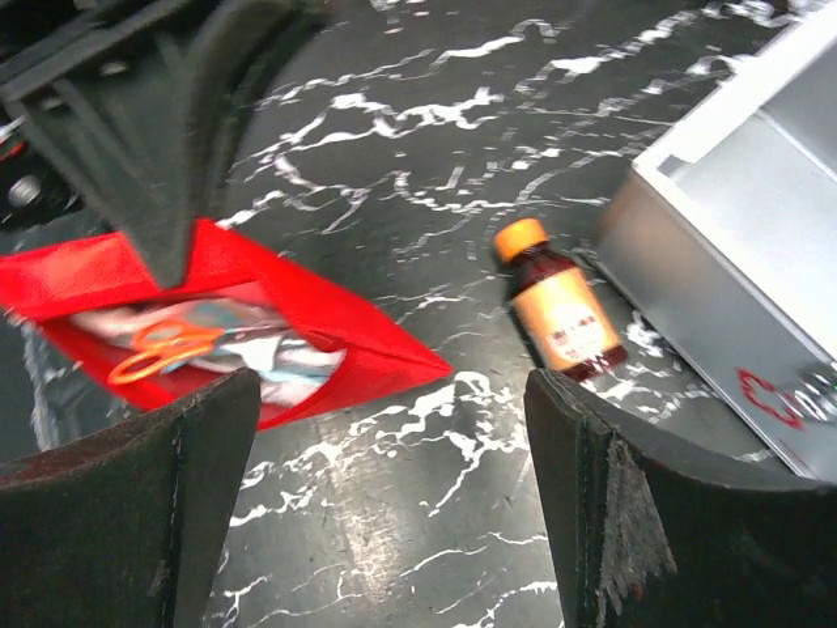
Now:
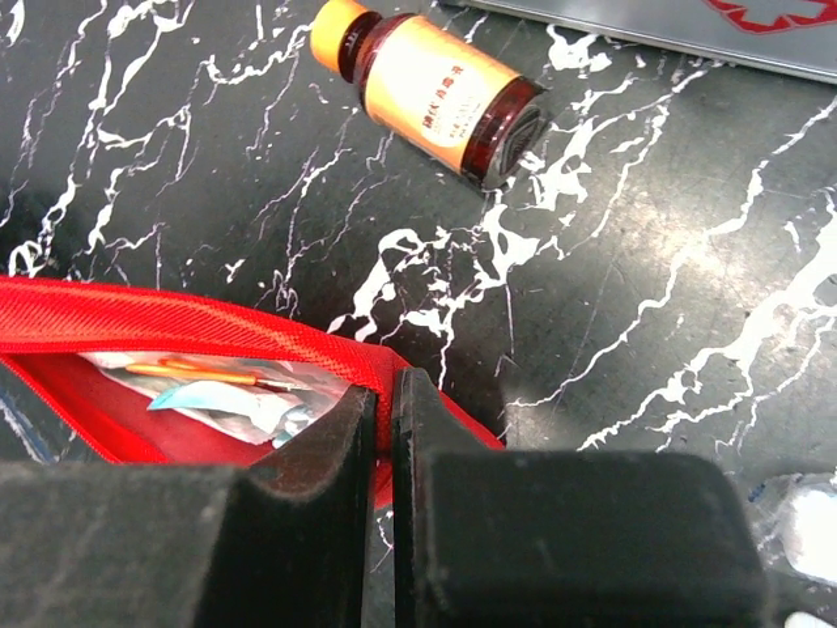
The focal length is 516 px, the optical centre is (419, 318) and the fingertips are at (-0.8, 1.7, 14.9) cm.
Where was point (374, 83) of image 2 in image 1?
[535, 293]
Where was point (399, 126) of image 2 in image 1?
[530, 323]
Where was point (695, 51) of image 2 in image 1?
[706, 379]
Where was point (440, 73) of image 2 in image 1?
[580, 314]
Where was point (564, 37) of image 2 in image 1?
[641, 324]
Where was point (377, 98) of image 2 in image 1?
[531, 300]
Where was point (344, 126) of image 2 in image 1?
[475, 283]
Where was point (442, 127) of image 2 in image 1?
[564, 345]
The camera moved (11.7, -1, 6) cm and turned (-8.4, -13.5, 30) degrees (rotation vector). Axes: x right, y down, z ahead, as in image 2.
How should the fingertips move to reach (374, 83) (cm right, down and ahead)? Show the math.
In image 1: (535, 293)
Lens distortion: small
With the camera's turn undone = (535, 293) rotated by (8.4, 13.5, -30) degrees = (619, 119)
Disparity in x = 619 - 374 = 245 px
Pixels from centre = 619 - 419 = 200 px
Depth = (focal length * move right - pixels from centre * move ahead) / disparity = (516 * 11.7 - 200 * 6) / 245 = (6037.2 - 1200) / 245 = 4837.2 / 245 = 19.7 cm
Right of the camera = (x - centre x) * depth / focal length = (374 - 419) * 19.7 / 516 = -1.7 cm
Down from the camera = (y - centre y) * depth / focal length = (83 - 318) * 19.7 / 516 = -9.0 cm
From the fingertips = (right, down, depth) - fingertips = (-1.7, -9.0, 19.7) - (-0.8, 1.7, 14.9) = (-0.9, -10.7, 4.8) cm
Would closing now pinch that exact spot? no
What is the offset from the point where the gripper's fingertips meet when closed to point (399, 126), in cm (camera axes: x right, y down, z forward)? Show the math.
In image 1: (530, 323)
Lens distortion: small
With the camera's turn undone = (530, 323) rotated by (8.4, 13.5, -30) degrees = (630, 152)
Disparity in x = 630 - 399 = 231 px
Pixels from centre = 630 - 419 = 211 px
Depth = (focal length * move right - pixels from centre * move ahead) / disparity = (516 * 11.7 - 211 * 6) / 231 = (6037.2 - 1266) / 231 = 4771.2 / 231 = 20.7 cm
Right of the camera = (x - centre x) * depth / focal length = (399 - 419) * 20.7 / 516 = -0.8 cm
Down from the camera = (y - centre y) * depth / focal length = (126 - 318) * 20.7 / 516 = -7.7 cm
From the fingertips = (right, down, depth) - fingertips = (-0.8, -7.7, 20.7) - (-0.8, 1.7, 14.9) = (0.0, -9.4, 5.8) cm
Would closing now pinch that exact spot? no
